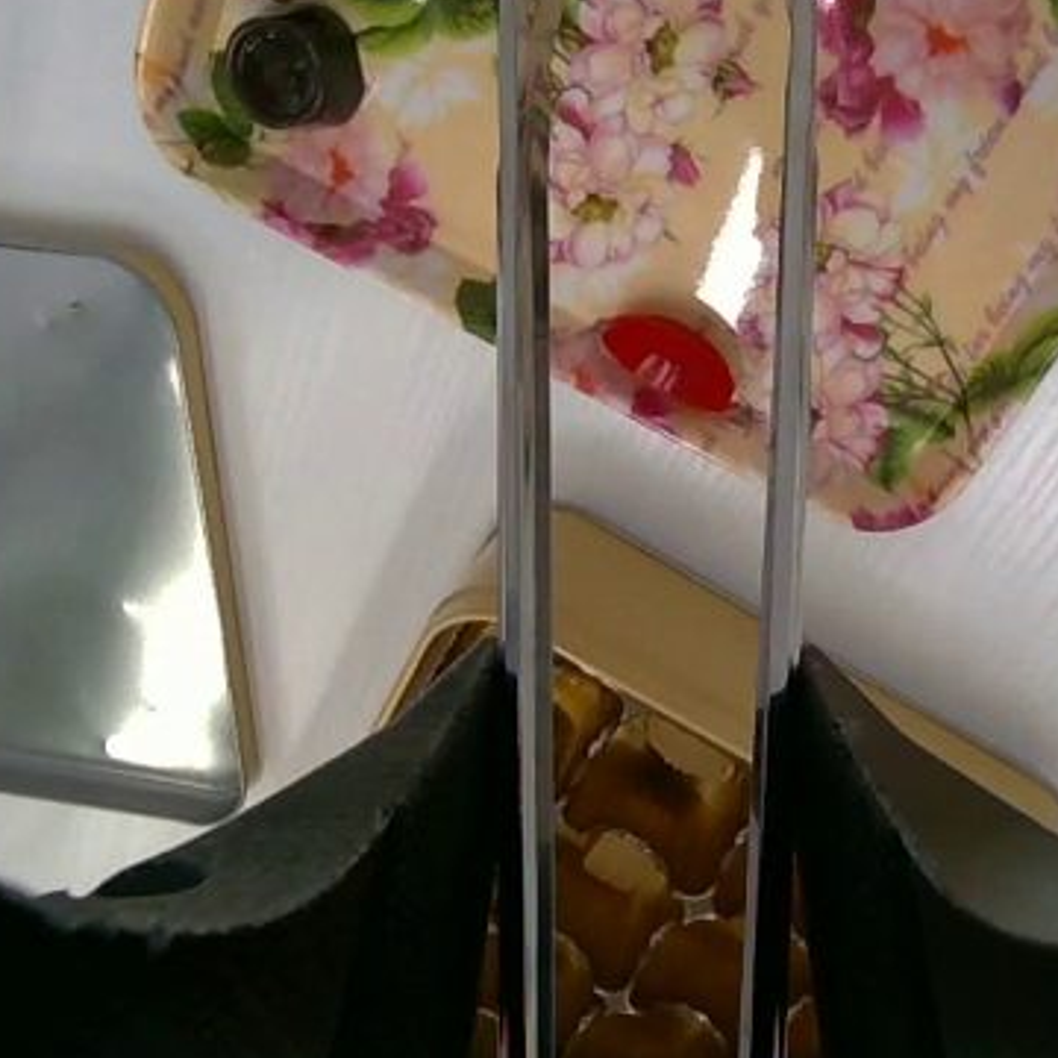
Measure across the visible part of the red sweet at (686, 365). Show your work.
Physical size ≈ 3.3 cm
Edge pixels: (608, 324), (733, 390)
Size in the image = sqrt((733 - 608)^2 + (390 - 324)^2) = 141 px
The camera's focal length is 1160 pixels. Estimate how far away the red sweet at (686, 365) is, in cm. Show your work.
Distance from the camera = focal length * physical size / size in the image = 1160 * 3.3 / 141 = 27.1 cm
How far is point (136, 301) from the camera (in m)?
0.299
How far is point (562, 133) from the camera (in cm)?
25.9
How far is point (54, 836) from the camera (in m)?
0.400
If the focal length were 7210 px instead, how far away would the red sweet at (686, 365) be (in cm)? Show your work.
Distance from the camera = focal length * physical size / size in the image = 7210 * 3.3 / 141 = 168.7 cm
